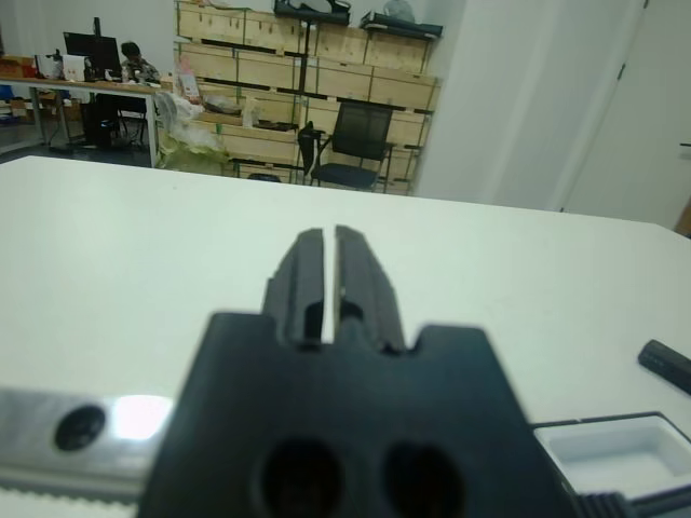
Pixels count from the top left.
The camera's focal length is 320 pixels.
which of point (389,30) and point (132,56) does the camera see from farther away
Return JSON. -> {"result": "point (132,56)"}
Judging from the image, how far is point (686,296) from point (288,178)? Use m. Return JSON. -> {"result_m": 2.51}
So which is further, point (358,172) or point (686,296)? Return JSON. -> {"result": "point (358,172)"}
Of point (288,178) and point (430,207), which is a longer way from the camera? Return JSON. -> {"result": "point (288,178)"}
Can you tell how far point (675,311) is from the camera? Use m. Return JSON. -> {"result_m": 0.36}
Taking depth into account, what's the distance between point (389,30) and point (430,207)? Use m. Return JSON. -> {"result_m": 2.66}
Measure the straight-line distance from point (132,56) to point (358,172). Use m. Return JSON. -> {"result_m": 2.48}
